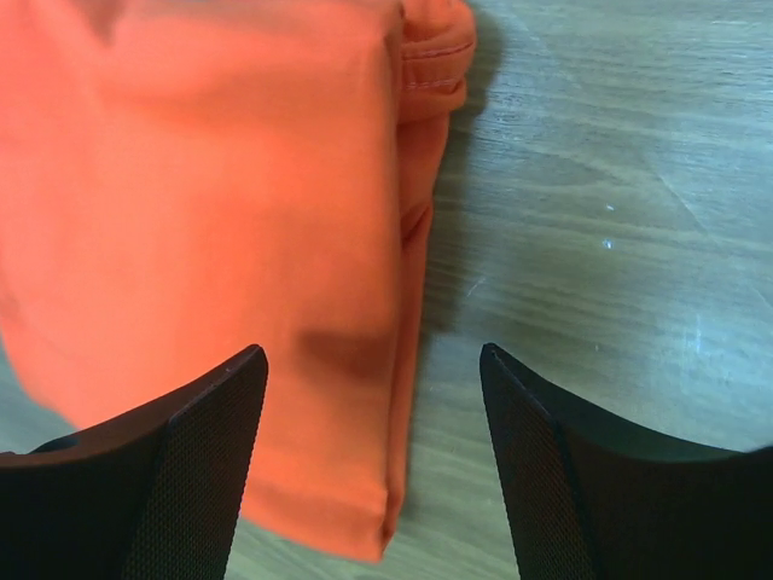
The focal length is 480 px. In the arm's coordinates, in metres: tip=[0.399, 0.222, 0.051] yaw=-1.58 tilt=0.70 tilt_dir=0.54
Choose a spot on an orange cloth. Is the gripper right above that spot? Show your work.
Orange cloth: pixel (219, 163)
Spot straight below the gripper: (378, 348)
Error right in the image: about -0.049 m
Error up in the image: about 0.059 m
Image right, in the arm's axes = (cos(yaw), sin(yaw)) = (cos(-1.58), sin(-1.58)) = (-0.009, -1.000)
Image up, in the arm's axes = (-sin(yaw), cos(yaw)) = (1.000, -0.009)
Move = error right * image right + error up * image up = -0.049 * (-0.009, -1.000) + 0.059 * (1.000, -0.009) = (0.059, 0.048) m
New position = tip + move = (0.399, 0.222) + (0.059, 0.048) = (0.458, 0.270) m
Length of the move = sqrt(0.059^2 + 0.048^2) = 0.076 m
Lined up (within 0.02 m)? 0.076 >= 0.02, so no
